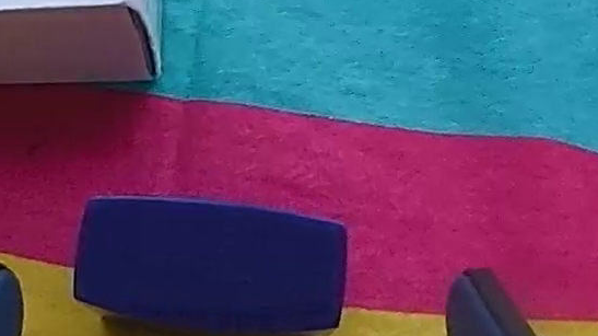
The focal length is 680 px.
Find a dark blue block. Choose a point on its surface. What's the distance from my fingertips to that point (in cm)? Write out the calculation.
Where the fingertips would meet: at (242, 275), depth ≈ 12.9 cm
Dark blue block: at (198, 266), depth ≈ 11.6 cm
Ahead = object depth - fingertip depth = 11.6 - 12.9 = -1.3 cm
Right of the fingertips ≈ -0.8 cm
Down from the fingertips ≈ -0.5 cm
Straight-line distance = √(ahead² + right² + down²) = √((-1.3)² + (-0.8)² + (-0.5)²) = 1.6 cm
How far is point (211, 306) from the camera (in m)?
0.113
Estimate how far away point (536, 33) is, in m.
0.163
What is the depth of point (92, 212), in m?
0.120
